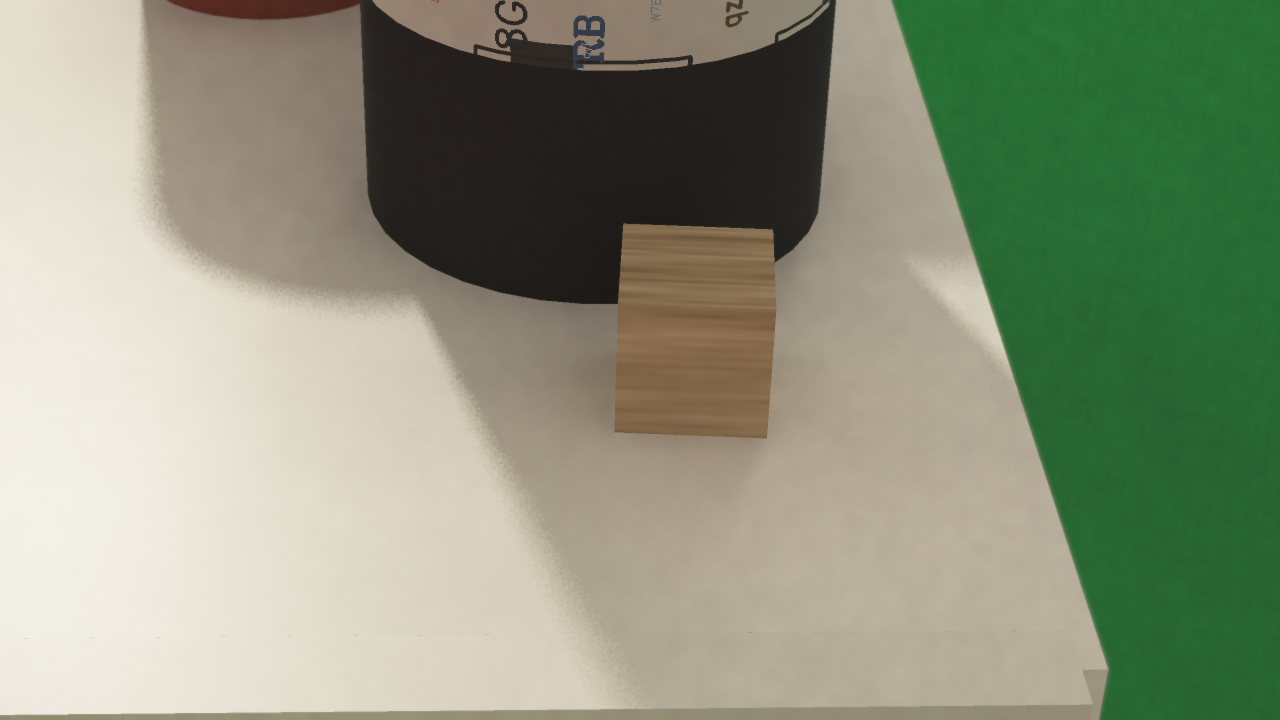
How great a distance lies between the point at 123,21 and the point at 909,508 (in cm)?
19.9

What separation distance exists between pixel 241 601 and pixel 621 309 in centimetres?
6.5

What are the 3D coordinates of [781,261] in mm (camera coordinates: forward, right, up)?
(369, 23, 16)

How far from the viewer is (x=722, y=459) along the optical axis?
32.3 centimetres

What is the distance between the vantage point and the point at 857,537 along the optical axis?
12.17 inches

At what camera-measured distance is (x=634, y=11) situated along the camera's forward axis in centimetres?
32.9

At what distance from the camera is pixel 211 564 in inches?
11.82

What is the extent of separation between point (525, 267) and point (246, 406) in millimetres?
50

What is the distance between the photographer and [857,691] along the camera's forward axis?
283 mm

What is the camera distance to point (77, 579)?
0.297 metres

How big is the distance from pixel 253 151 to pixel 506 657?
0.139 meters

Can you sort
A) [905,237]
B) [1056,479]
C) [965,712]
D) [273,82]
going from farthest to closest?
[1056,479] > [273,82] > [905,237] > [965,712]

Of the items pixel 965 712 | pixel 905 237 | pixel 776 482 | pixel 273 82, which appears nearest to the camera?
pixel 965 712

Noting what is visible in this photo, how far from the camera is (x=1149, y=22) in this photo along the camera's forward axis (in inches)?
33.77

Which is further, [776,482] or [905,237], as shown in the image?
[905,237]

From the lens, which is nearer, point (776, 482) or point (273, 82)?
point (776, 482)

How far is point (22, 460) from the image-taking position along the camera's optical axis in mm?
318

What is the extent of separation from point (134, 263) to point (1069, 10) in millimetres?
586

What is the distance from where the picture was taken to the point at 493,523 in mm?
309

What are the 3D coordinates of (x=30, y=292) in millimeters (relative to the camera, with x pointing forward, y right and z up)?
(354, -94, 10)

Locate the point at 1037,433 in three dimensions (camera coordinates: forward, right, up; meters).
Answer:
(0.979, 0.169, -0.031)

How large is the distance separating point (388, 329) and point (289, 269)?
0.024 meters
